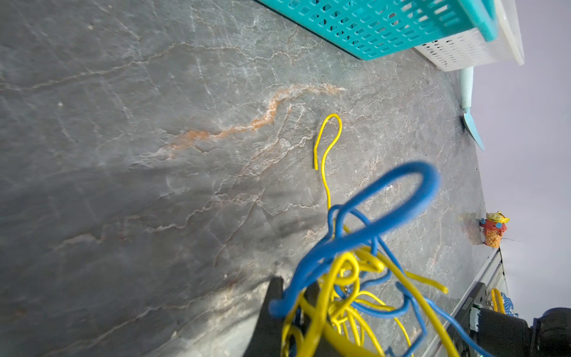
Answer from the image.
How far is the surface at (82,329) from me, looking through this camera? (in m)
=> roughly 0.086 metres
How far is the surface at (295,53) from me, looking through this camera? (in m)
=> roughly 0.176 metres
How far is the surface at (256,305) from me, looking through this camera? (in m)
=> roughly 0.131 metres
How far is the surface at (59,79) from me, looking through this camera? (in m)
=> roughly 0.090 metres
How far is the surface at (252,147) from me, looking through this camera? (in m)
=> roughly 0.142 metres
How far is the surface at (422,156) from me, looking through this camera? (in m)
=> roughly 0.308 metres
